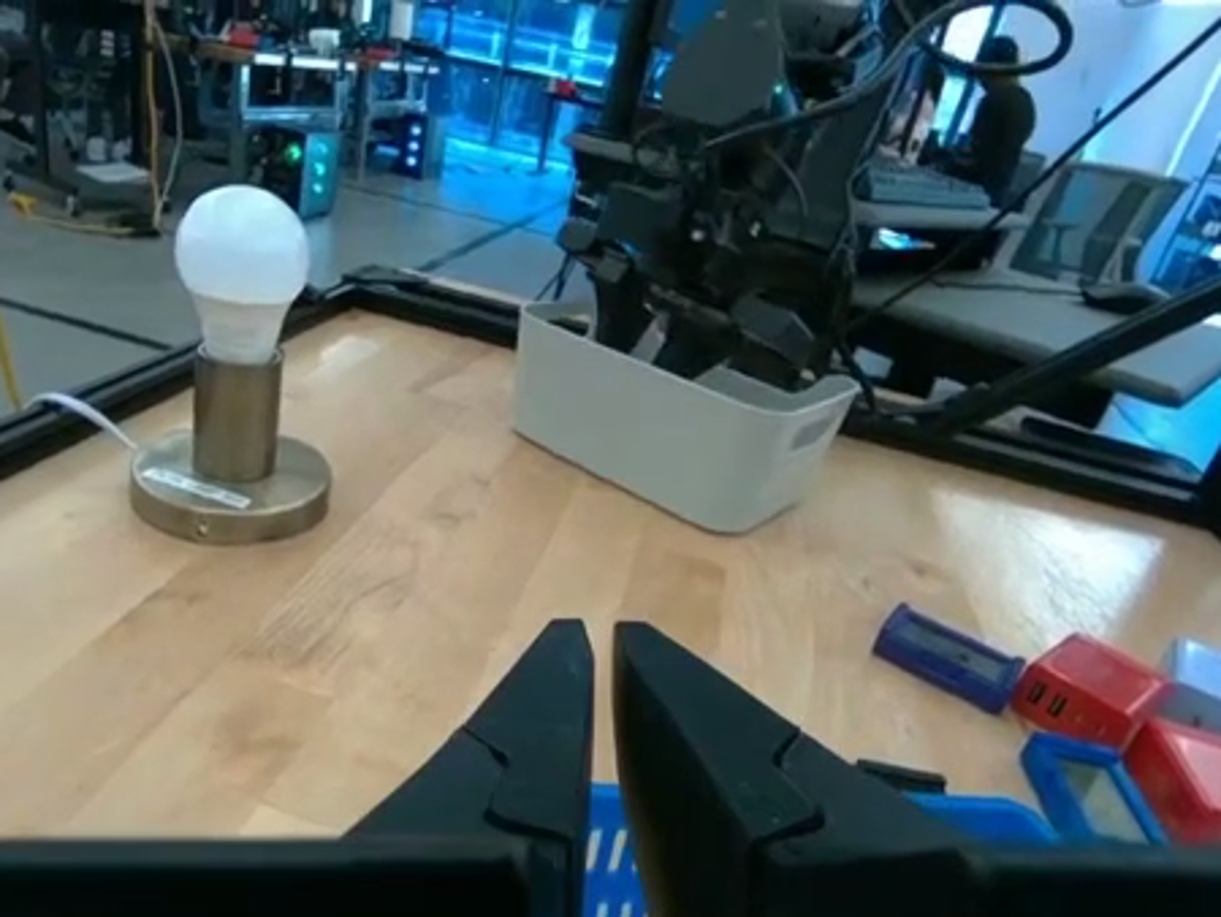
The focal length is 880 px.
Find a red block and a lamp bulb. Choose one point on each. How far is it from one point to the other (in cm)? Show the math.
Red block: pixel (1086, 695), depth: about 37.9 cm
Lamp bulb: pixel (242, 248), depth: about 38.0 cm
Offset across the image: about 41.5 cm
Depth offset = 38.0 - 37.9 = 0.1 cm
Distance = sqrt(offset across the image^2 + depth offset^2) = sqrt(41.5^2 + 0.1^2) = 41.5 cm
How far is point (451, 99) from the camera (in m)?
4.09
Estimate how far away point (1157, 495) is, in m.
0.70
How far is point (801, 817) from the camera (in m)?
0.06
